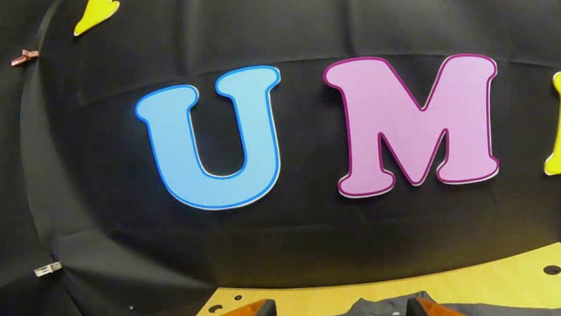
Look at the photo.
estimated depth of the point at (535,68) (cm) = 39.7
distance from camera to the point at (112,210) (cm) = 66.8
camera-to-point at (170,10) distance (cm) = 53.0
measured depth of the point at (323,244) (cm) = 61.3
